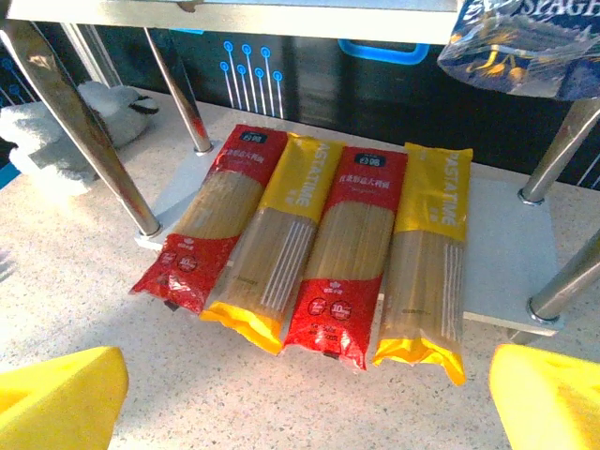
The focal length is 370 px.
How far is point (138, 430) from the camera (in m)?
0.389
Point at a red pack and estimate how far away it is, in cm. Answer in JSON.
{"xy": [182, 277], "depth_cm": 39.0}
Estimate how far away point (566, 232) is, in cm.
50.0
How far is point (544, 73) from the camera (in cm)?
12.2
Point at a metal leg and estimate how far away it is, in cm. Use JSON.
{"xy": [34, 55], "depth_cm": 28.2}
